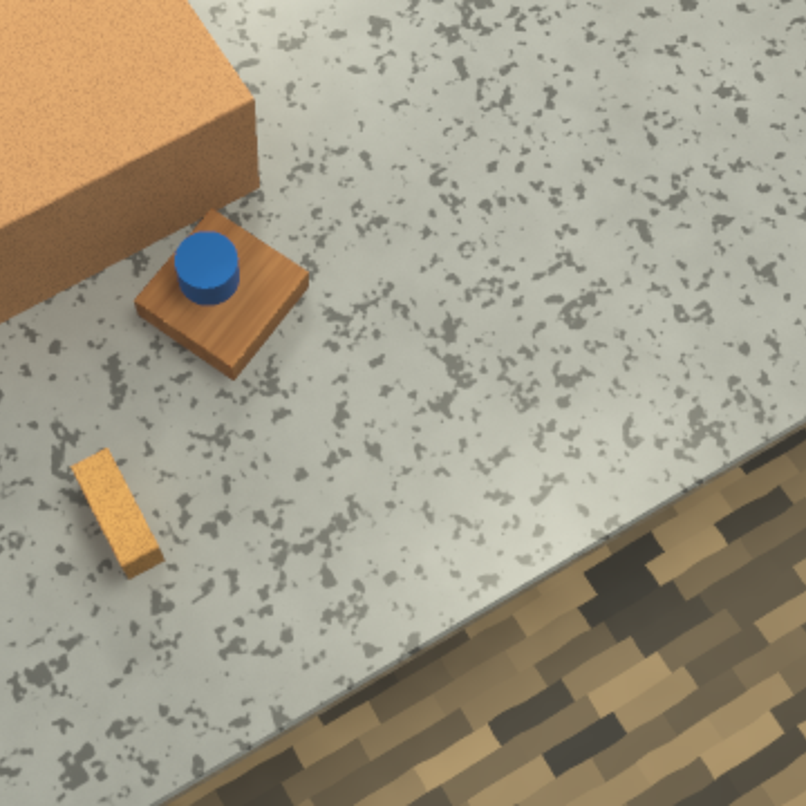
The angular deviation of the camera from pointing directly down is 20 deg.
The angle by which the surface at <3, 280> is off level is 90 deg.
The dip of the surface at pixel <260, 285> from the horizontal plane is 0 deg.
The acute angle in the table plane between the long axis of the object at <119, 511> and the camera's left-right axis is 60 deg.
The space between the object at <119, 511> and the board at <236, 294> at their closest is 3 inches.
